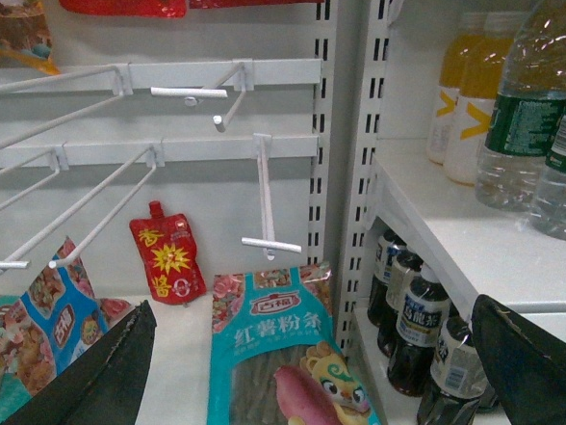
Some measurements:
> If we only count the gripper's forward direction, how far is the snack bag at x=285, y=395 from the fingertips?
205 mm
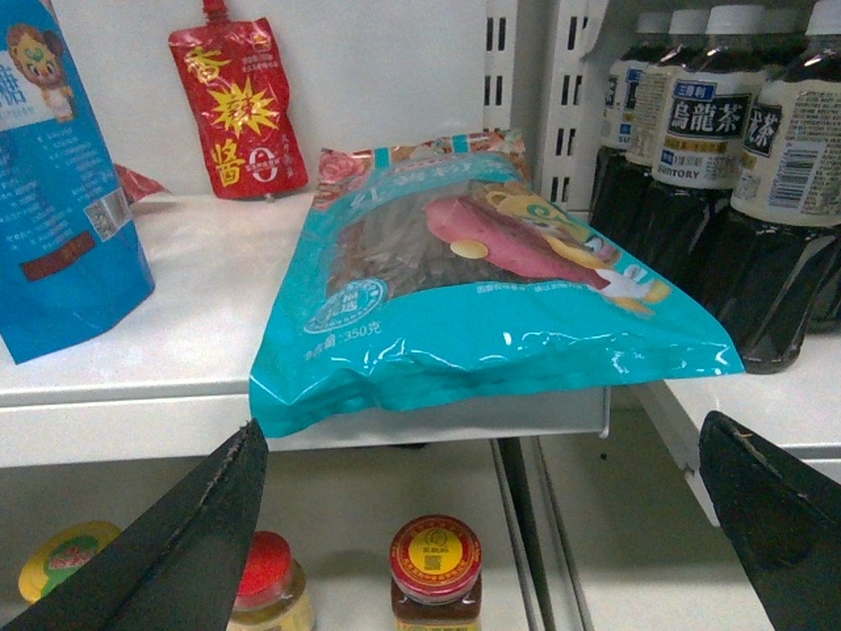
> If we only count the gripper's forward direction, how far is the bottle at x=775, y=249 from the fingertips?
204 mm
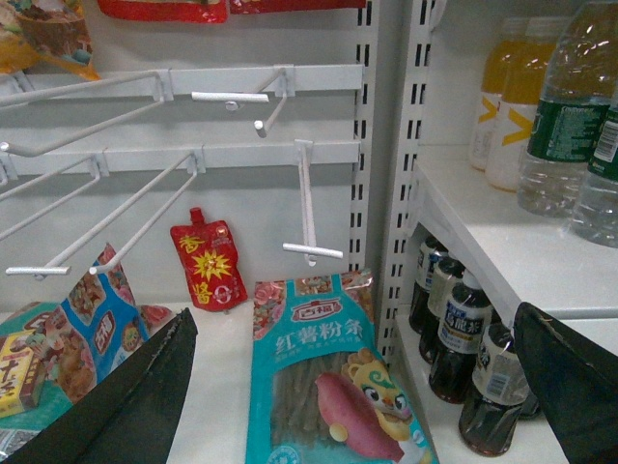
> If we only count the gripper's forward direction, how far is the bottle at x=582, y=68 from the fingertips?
289 mm
